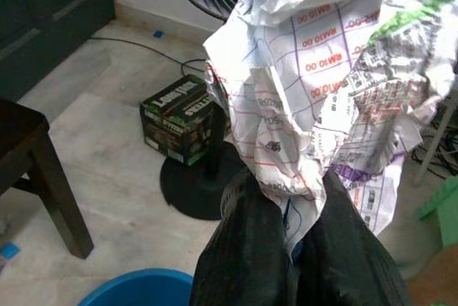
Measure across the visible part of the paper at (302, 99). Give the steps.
Physical span ≈ 5.1 cm
Endpoints: (209, 84), (429, 120)
Span in pixels = sqrt((429 - 209)^2 + (120 - 84)^2) = 223 px
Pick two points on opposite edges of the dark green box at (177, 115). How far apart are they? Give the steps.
Physical span ≈ 22.2 cm
Endpoints: (162, 90), (202, 156)
Span in pixels = sqrt((202 - 162)^2 + (156 - 90)^2) = 77 px
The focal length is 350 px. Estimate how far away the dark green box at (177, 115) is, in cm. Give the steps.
Distance from the camera = focal length * physical span / span in pixels = 350 * 22.2 / 77 = 100.9 cm
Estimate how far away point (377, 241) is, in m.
0.063
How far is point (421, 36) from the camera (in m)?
0.071
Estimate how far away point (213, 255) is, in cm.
6.1
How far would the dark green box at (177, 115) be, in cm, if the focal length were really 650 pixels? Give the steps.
Distance from the camera = focal length * physical span / span in pixels = 650 * 22.2 / 77 = 187.4 cm
